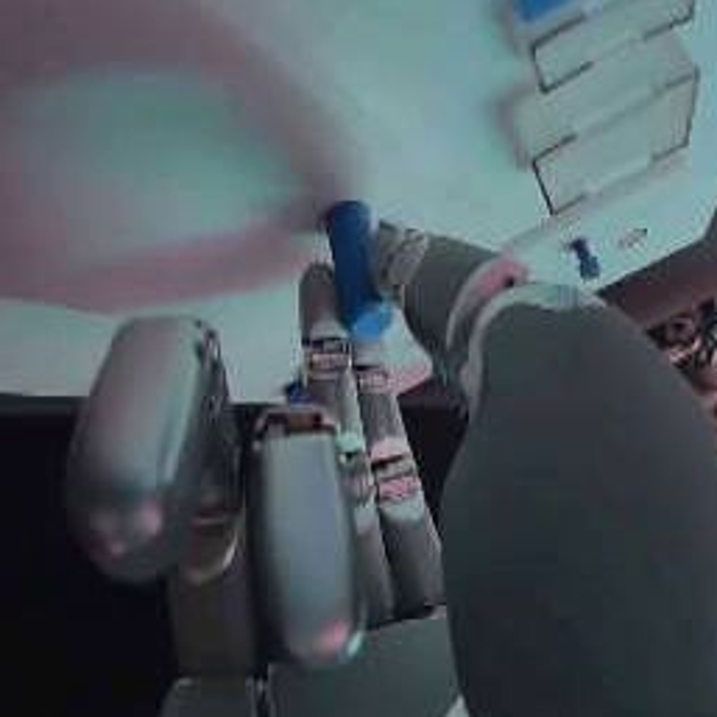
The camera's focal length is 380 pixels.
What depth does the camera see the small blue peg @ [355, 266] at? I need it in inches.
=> roughly 5.0 inches
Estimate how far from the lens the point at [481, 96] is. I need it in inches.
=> roughly 4.5 inches
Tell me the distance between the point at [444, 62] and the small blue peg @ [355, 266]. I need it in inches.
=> roughly 2.4 inches
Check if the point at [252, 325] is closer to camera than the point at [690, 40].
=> no
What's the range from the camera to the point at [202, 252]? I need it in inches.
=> roughly 5.9 inches
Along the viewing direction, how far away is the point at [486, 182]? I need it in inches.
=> roughly 6.0 inches
